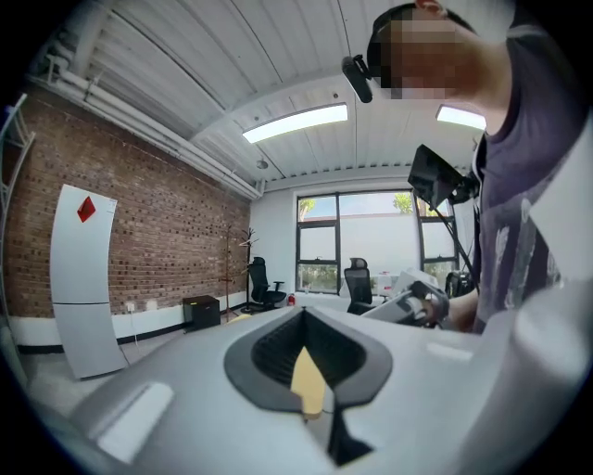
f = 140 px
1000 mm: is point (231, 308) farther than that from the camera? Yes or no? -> yes
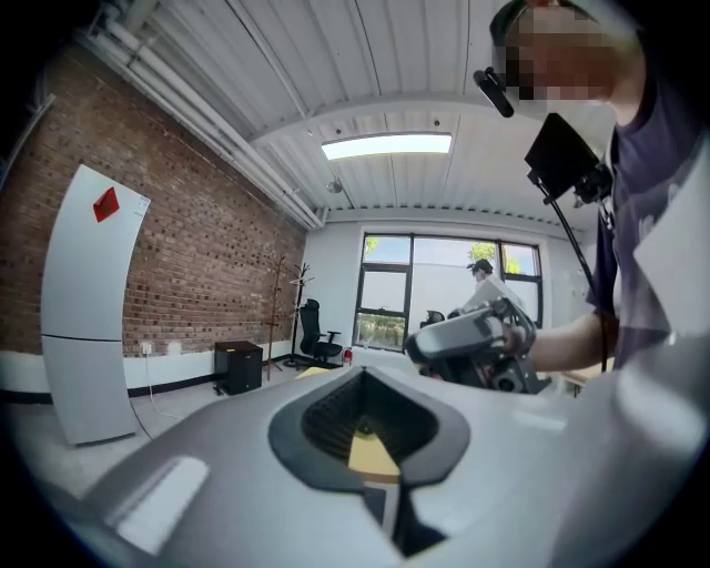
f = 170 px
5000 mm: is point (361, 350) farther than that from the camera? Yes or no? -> no
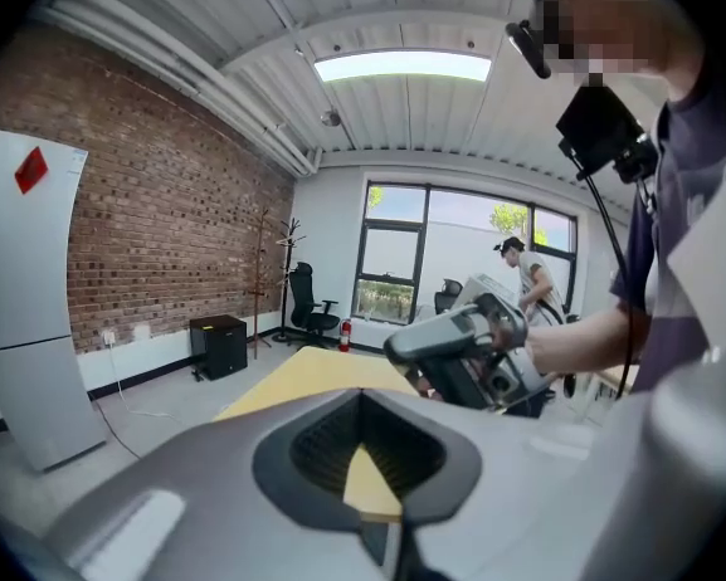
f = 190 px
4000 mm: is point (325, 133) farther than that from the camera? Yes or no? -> no
